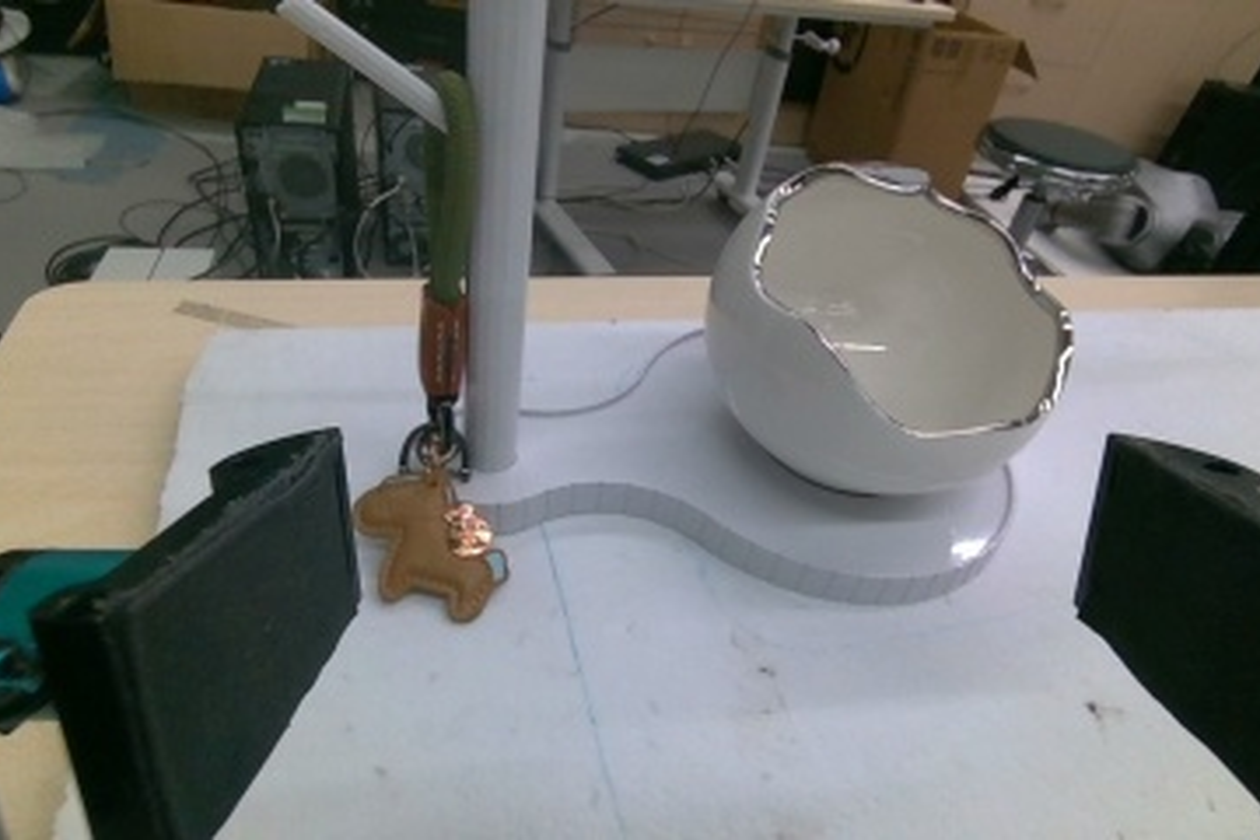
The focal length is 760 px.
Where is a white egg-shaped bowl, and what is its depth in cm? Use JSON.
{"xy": [890, 334], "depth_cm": 33.9}
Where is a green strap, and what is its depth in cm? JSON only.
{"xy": [446, 145], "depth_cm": 20.9}
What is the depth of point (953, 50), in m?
1.977
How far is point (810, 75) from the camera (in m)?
2.585
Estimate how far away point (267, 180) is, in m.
1.334
